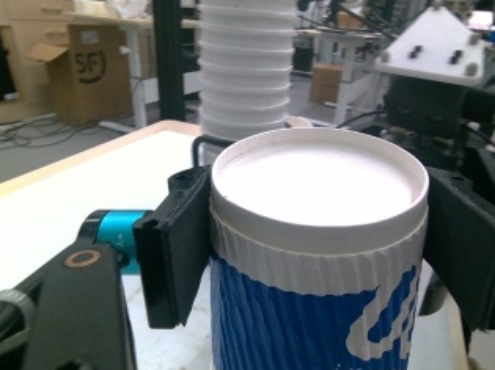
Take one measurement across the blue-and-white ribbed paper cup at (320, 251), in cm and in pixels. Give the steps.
Real span ≈ 4.9 cm
Opposite edges: (216, 251), (420, 251)
Apparent span = 420 - 216 = 204 px
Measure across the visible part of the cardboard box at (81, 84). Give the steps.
Real span ≈ 62.0 cm
Opposite edges: (74, 25), (86, 124)
Apparent span = √((86 - 74)² + (124 - 25)²) = 100 px
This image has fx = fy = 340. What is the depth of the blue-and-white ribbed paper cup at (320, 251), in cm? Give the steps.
Depth = focal length × real span / apparent span = 340 × 4.9 / 204 = 8.2 cm
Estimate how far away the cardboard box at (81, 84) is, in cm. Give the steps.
Depth = focal length × real span / apparent span = 340 × 62.0 / 100 = 210.8 cm
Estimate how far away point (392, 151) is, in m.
0.104
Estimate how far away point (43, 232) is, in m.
0.356
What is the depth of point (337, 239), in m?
0.069
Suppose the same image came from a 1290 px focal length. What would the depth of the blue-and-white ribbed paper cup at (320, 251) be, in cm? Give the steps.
Depth = focal length × real span / apparent span = 1290 × 4.9 / 204 = 31.0 cm
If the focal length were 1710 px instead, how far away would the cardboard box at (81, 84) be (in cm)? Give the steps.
Depth = focal length × real span / apparent span = 1710 × 62.0 / 100 = 1060.2 cm
